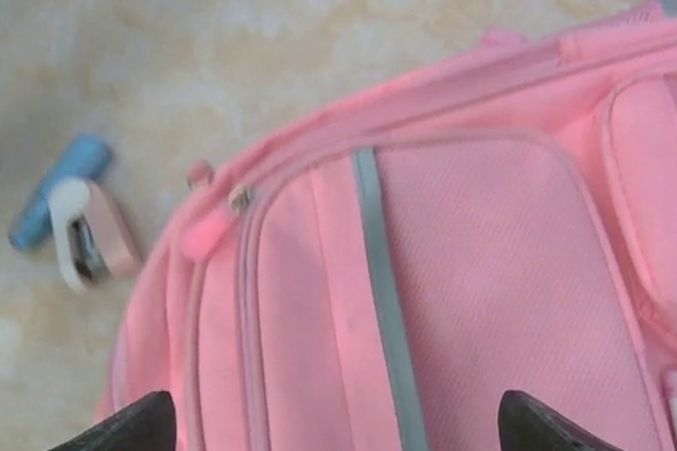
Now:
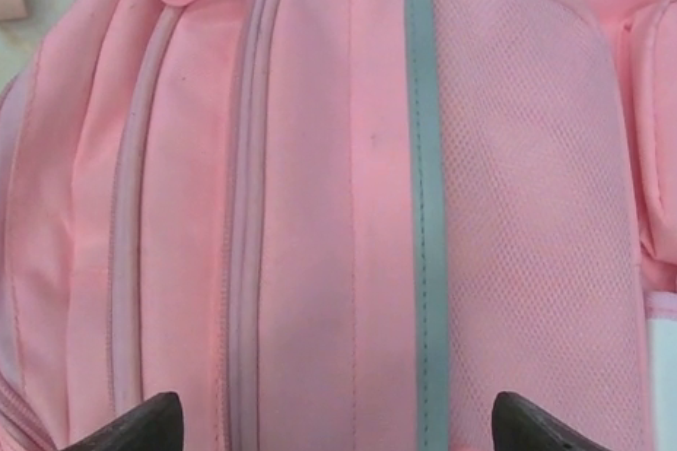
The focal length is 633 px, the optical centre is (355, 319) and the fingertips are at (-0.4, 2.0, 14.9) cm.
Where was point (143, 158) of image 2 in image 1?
[197, 379]
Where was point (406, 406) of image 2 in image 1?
out of view
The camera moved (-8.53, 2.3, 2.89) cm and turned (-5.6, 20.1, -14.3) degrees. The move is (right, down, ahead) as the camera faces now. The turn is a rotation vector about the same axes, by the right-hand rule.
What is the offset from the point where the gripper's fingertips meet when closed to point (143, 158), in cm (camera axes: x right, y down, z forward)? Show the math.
In image 1: (197, 379)
Lens distortion: small
Corrected for the turn = (197, 379) rotated by (5.6, -20.1, 14.3) degrees = (-75, 243)
Shift in x = -75 - 143 = -218 px
Pixels from centre = -75 - 355 = -430 px
Depth = (focal length · move right - pixels from centre · move ahead) / shift = (633 · (-8.53) - (-430) · 2.89) / (-218) = (-5399.49 - (-1242.7)) / (-218) = -4156.79 / (-218) = 19.1 cm
Right of the camera = (x - centre x) · depth / focal length = (143 - 355) · 19.1 / 633 = -6.4 cm
Down from the camera = (y - centre y) · depth / focal length = (158 - 319) · 19.1 / 633 = -4.9 cm
Offset = (right, down, depth) - fingertips = (-6.4, -4.9, 19.1) - (-0.4, 2.0, 14.9) = (-6.0, -6.9, 4.2) cm
Between the fingers? no
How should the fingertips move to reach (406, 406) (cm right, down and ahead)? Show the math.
In image 1: out of view, so can't triangulate
Depth by eye ≈ 17.7 cm
Right of the camera = (x - centre x) · depth / focal length = (406 - 355) · 17.7 / 633 = 1.4 cm
Down from the camera = (y - centre y) · depth / focal length = (406 - 319) · 17.7 / 633 = 2.4 cm
Offset = (right, down, depth) - fingertips = (1.4, 2.4, 17.7) - (-0.4, 2.0, 14.9) = (1.8, 0.4, 2.8) cm
Between the fingers? no
